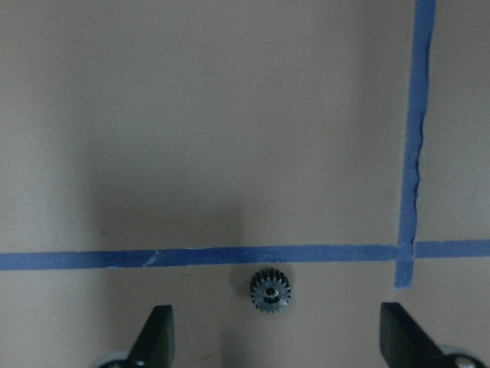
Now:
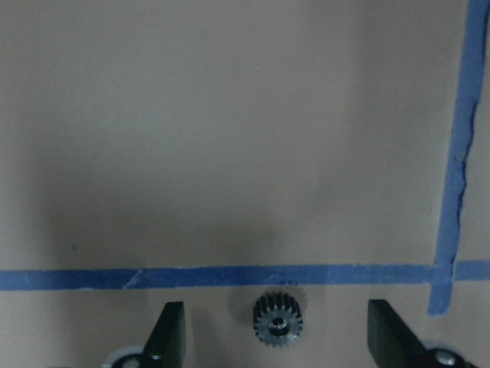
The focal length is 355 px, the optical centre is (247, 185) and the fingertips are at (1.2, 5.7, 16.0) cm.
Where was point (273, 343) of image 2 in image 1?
[267, 309]
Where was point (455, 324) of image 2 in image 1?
[419, 295]
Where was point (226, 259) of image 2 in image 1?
[227, 241]
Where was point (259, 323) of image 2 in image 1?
[255, 292]
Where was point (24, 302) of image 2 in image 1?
[59, 279]
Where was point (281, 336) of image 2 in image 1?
[273, 304]
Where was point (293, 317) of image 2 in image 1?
[283, 287]
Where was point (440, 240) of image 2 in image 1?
[401, 224]
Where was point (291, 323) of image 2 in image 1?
[281, 293]
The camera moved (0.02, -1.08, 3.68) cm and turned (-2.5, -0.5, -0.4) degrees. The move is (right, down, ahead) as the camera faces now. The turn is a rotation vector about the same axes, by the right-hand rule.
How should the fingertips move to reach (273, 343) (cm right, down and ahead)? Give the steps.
Same point in image 1: (267, 309)
Lens distortion: small
With the camera's turn undone = (267, 309) rotated by (2.5, 0.5, 0.4) degrees = (269, 292)
Disparity in y = 292 - 343 = -51 px
Pixels from centre = 292 - 185 = 107 px
Depth = (focal length * move down - pixels from centre * move ahead) / disparity = (355 * (-1.08) - 107 * 3.68) / (-51) = (-383.4 - 393.76) / (-51) = -777.16 / (-51) = 15.2 cm
Right of the camera = (x - centre x) * depth / focal length = (273 - 247) * 15.2 / 355 = 1.1 cm
Down from the camera = (y - centre y) * depth / focal length = (343 - 185) * 15.2 / 355 = 6.8 cm
From the fingertips = (right, down, depth) - fingertips = (1.1, 6.8, 15.2) - (1.2, 5.7, 16.0) = (-0.1, 1.1, -0.8) cm
If I closed now, would that point be between the fingertips? yes
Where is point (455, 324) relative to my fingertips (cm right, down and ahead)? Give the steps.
Same point in image 1: (419, 295)
Lens distortion: small
With the camera's turn undone = (419, 295) rotated by (2.5, 0.5, 0.4) degrees = (420, 280)
Disparity in y = 280 - 324 = -44 px
Pixels from centre = 280 - 185 = 95 px
Depth = (focal length * move down - pixels from centre * move ahead) / disparity = (355 * (-1.08) - 95 * 3.68) / (-44) = (-383.4 - 349.6) / (-44) = -733 / (-44) = 16.7 cm
Right of the camera = (x - centre x) * depth / focal length = (455 - 247) * 16.7 / 355 = 9.8 cm
Down from the camera = (y - centre y) * depth / focal length = (324 - 185) * 16.7 / 355 = 6.5 cm
From the fingertips = (right, down, depth) - fingertips = (9.8, 6.5, 16.7) - (1.2, 5.7, 16.0) = (8.6, 0.8, 0.7) cm
If I closed now, would that point be between the fingertips? no
